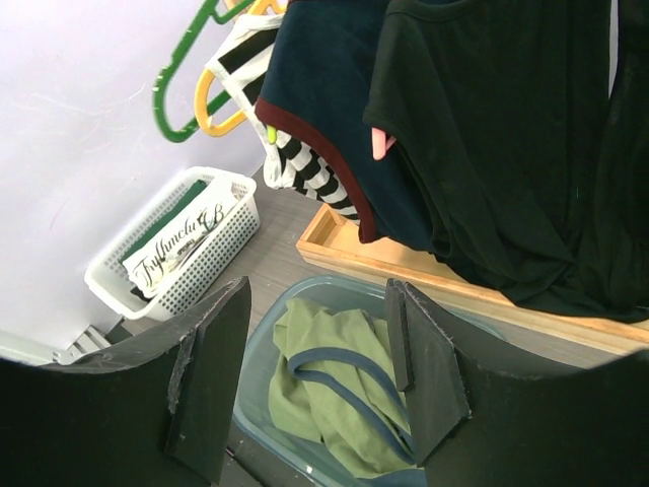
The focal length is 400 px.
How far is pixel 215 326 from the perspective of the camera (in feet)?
0.34

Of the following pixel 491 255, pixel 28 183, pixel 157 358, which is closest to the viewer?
pixel 157 358

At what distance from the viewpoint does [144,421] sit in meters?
0.07

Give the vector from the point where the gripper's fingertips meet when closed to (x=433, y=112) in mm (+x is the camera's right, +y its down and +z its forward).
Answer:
(83, -115, 144)

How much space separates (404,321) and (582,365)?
479mm

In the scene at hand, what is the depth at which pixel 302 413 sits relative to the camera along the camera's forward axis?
522 mm

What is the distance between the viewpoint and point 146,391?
0.216 ft

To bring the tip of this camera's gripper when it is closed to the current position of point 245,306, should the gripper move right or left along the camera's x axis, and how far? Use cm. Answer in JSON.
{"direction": "left", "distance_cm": 2.6}

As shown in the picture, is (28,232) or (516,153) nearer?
(516,153)

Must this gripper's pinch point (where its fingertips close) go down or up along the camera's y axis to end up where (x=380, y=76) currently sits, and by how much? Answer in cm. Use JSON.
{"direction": "up", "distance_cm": 13.0}

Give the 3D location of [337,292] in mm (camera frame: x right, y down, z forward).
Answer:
(17, 76, 611)

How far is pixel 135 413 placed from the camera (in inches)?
2.44

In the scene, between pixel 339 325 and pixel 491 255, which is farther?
pixel 339 325

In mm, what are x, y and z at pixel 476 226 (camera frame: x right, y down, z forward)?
(144, -16, 381)

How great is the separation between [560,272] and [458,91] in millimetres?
279

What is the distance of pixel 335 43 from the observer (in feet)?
1.08

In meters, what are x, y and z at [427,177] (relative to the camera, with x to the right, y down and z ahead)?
(0.085, -0.056, 0.334)

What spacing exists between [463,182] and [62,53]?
2.421 ft

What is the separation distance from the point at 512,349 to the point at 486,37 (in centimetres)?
31.4

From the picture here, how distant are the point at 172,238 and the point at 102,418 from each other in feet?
2.50

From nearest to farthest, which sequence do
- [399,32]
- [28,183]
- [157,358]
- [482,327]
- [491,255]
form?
[157,358] → [399,32] → [491,255] → [482,327] → [28,183]

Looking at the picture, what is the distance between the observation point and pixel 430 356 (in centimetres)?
9.4

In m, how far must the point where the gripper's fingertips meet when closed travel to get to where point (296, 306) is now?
0.44

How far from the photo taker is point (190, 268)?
2.392ft

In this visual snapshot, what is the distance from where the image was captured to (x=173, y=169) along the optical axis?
917 millimetres

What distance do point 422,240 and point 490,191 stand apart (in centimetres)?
11.9

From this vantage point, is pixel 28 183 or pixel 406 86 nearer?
pixel 406 86
